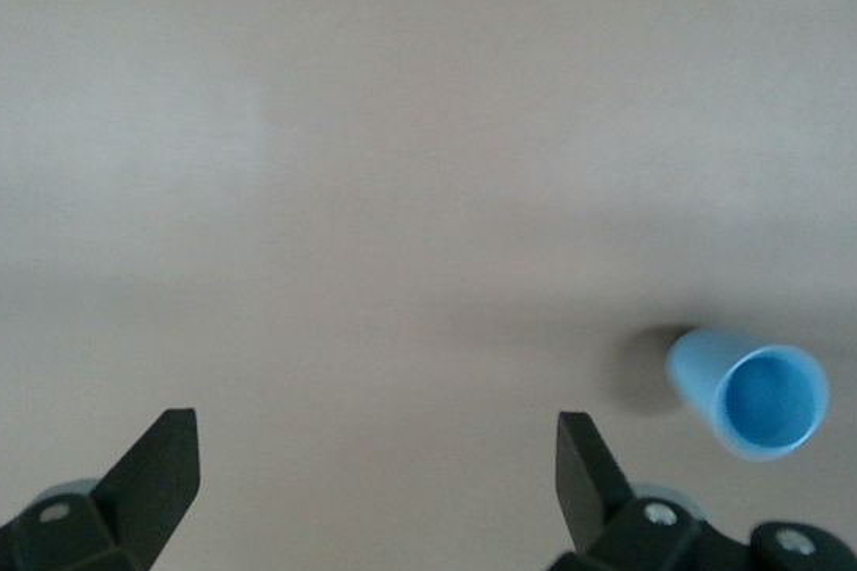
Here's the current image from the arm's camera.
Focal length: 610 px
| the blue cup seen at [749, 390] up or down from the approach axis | down |
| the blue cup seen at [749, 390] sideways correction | right: 28.1 cm |
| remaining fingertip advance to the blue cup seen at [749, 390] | 31.9 cm |
